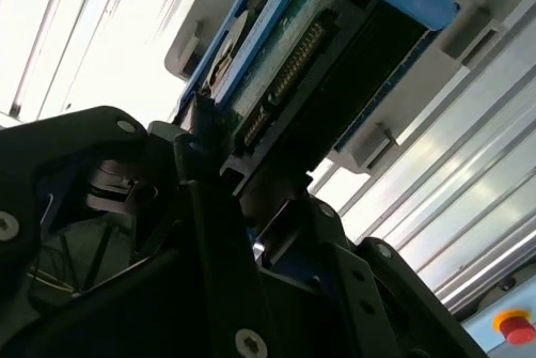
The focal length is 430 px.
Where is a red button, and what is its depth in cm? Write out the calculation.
Position in the image: (516, 328)
Edge pixels: (507, 341), (527, 320)
Span in the image = √((527 − 507)² + (341 − 320)²) = 29 px
Actual span ≈ 2.8 cm
Distance from the camera = focal length × actual span ÷ span in the image = 430 × 2.8 ÷ 29 = 41.5 cm
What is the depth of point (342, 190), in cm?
41.2
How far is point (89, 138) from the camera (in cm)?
9.9
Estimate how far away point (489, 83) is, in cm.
34.9
